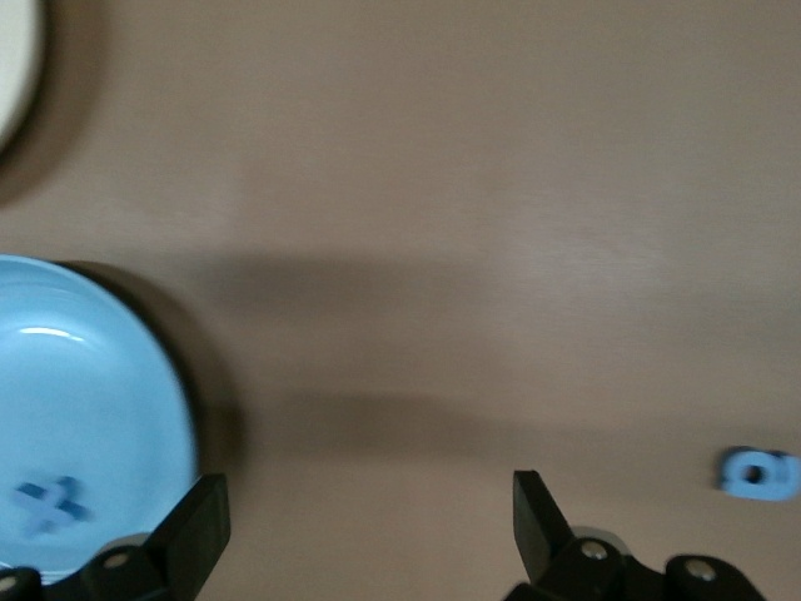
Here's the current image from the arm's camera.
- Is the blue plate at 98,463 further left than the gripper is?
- yes
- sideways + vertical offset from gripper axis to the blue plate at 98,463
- 15.6 cm to the left; 4.0 cm down
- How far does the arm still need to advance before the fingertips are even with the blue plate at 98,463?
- approximately 9.7 cm
